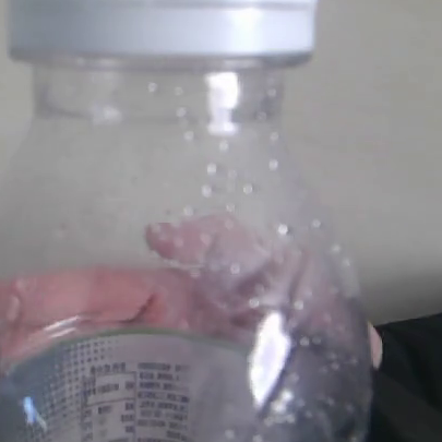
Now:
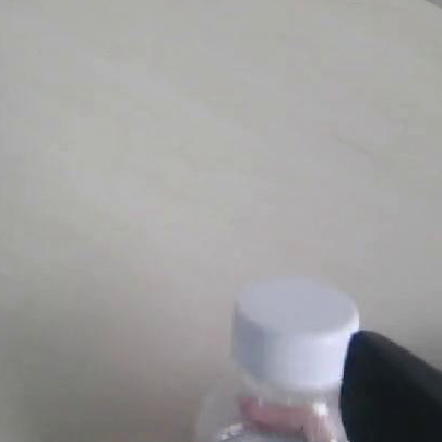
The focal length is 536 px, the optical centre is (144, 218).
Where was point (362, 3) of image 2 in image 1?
out of view
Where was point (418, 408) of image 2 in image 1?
on the gripper
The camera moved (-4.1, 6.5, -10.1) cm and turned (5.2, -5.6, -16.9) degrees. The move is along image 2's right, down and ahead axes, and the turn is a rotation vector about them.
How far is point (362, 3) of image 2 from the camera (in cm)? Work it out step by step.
In image 1: out of view, so can't triangulate
Depth by eye ≈ 42.5 cm
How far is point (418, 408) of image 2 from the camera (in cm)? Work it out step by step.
In image 1: it moves with the camera, so can't triangulate
Depth by eye ≈ 9.2 cm
